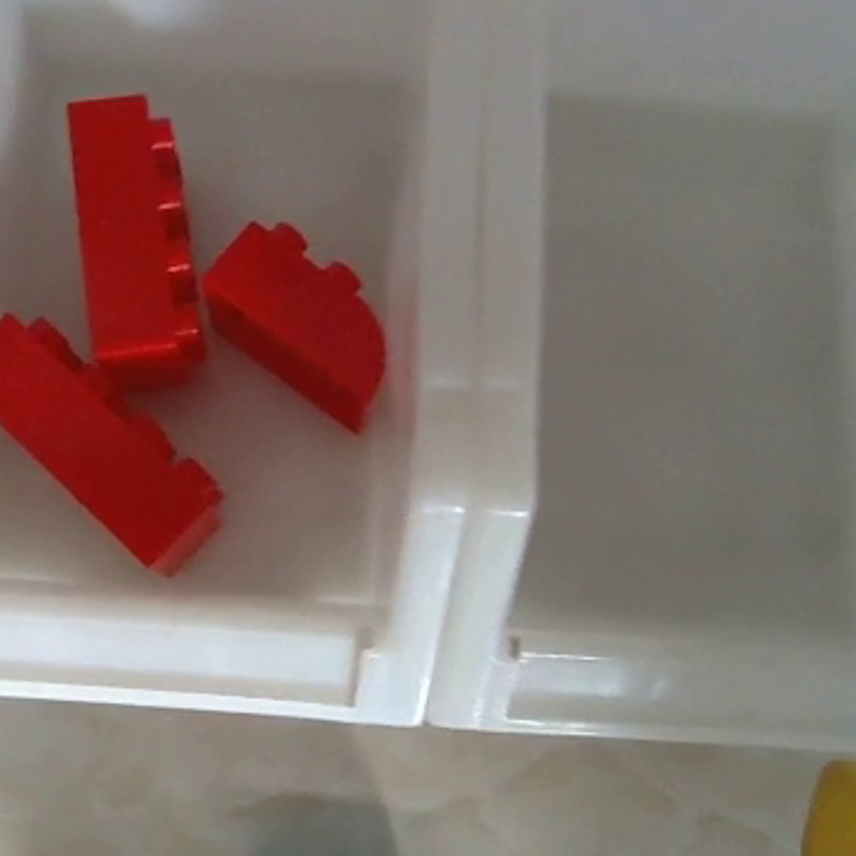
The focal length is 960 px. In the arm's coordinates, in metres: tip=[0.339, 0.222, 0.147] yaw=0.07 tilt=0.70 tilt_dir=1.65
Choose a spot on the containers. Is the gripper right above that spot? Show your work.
Containers: pixel (459, 345)
Where the gripper would land: (337, 741)
Error right in the image ≈ 0.022 m
Error up in the image ≈ 0.070 m
Image right, in the arm's axes = (cos(yaw), sin(yaw)) = (cos(0.07), sin(0.07)) = (0.998, 0.070)
Image up, in the arm's axes = (-sin(yaw), cos(yaw)) = (-0.070, 0.998)
Move = error right · image right + error up · image up = 0.022 · (0.998, 0.070) + 0.070 · (-0.070, 0.998) = (0.017, 0.071) m
New position = tip + move = (0.339, 0.222) + (0.017, 0.071) = (0.356, 0.293) m
Distance to move = √(0.017² + 0.071²) = 0.073 m
Lined up (within 0.02 m)? 0.073 ≥ 0.02, so no
